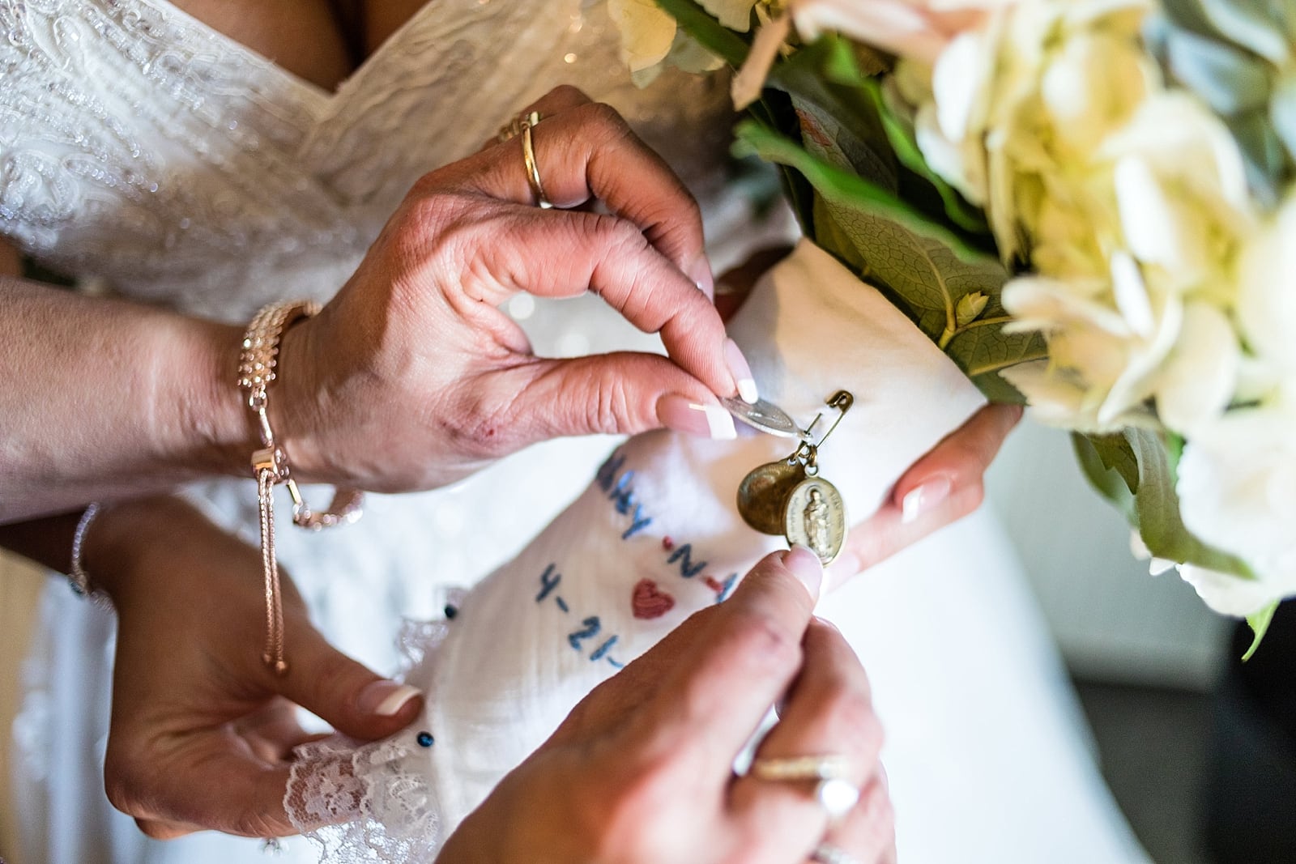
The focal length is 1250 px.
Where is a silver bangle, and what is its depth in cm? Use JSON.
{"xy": [78, 548], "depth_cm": 43.1}
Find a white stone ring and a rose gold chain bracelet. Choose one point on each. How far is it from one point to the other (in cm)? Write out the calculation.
White stone ring: at (820, 772), depth ≈ 24.9 cm
Rose gold chain bracelet: at (278, 461), depth ≈ 35.6 cm
Difference in the image plane ≈ 15.2 cm
Depth difference = 35.6 − 24.9 = 10.7 cm
Straight-line distance = √(difference in the image plane² + depth difference²) = √(15.2² + 10.7²) = 18.6 cm
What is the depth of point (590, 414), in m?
0.324
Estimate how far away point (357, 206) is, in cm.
43.2
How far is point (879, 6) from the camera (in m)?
0.213
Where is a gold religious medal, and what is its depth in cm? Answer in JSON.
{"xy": [818, 498], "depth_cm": 31.1}
